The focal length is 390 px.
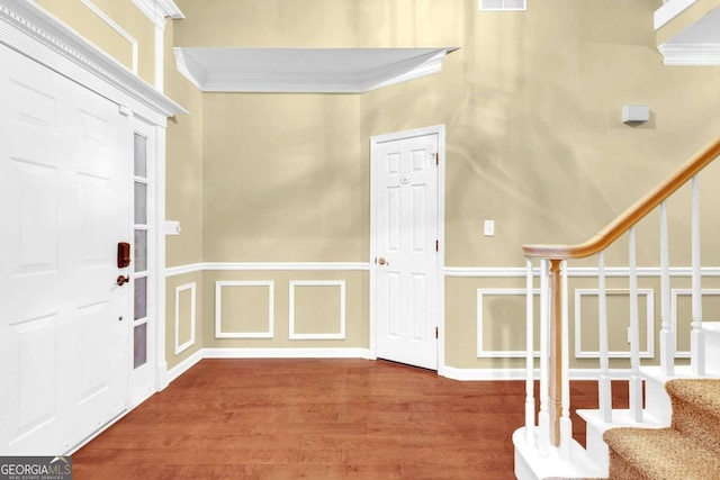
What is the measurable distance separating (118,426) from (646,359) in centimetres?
400

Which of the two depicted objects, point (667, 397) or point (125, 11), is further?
point (125, 11)

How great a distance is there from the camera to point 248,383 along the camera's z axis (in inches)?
121

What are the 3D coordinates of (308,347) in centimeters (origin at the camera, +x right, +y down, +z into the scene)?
(-50, 105, 375)

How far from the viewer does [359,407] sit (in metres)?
2.65

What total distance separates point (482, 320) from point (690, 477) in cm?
196

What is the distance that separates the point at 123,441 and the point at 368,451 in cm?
142

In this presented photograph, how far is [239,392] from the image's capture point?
9.53ft

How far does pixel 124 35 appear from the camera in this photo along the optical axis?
2574 mm

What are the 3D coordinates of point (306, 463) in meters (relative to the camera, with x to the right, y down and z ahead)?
(-0.28, 1.17, 2.01)

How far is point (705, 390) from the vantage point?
1442mm

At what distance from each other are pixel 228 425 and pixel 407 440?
111cm

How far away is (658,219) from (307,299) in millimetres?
3104

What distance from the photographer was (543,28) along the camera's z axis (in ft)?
10.5

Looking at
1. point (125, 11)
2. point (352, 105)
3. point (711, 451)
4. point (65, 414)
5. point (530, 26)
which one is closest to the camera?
point (711, 451)

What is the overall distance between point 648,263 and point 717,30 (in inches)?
73.7

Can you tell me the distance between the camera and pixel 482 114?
126 inches

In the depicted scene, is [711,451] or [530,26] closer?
[711,451]

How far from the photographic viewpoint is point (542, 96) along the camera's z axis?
3.20 metres

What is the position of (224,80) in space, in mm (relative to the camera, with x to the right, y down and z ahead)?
(-1302, -1534, 3703)

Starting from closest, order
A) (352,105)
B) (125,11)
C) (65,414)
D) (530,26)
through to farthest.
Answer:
(65,414)
(125,11)
(530,26)
(352,105)

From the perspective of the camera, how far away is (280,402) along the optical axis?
272 cm

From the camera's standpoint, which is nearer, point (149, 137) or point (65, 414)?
point (65, 414)
